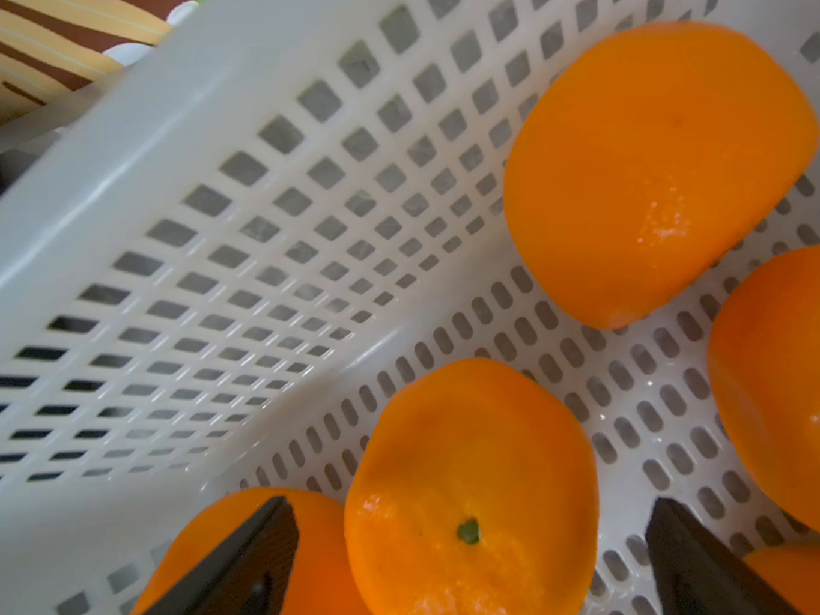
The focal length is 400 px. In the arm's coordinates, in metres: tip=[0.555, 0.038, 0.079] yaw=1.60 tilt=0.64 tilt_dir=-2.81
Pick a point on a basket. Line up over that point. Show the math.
Basket: pixel (161, 340)
Where the gripper would land: (478, 507)
Gap right in the picture ~ -0.088 m
Gap up in the picture ~ 0.039 m
Picture right, in the arm's axes = (cos(yaw), sin(yaw)) = (cos(1.60), sin(1.60)) = (-0.029, 1.000)
Picture up, in the arm's axes = (-sin(yaw), cos(yaw)) = (-1.000, -0.029)
Move = gap right * picture right + gap up * picture up = -0.088 * (-0.029, 1.000) + 0.039 * (-1.000, -0.029) = (-0.036, -0.089) m
Target = tip + move = (0.555, 0.038) + (-0.036, -0.089) = (0.519, -0.051) m
Distance to move = sqrt((-0.036)**2 + (-0.089)**2) = 0.096 m
Lined up to begin with (within 0.02 m)? 0.096 >= 0.02, so no
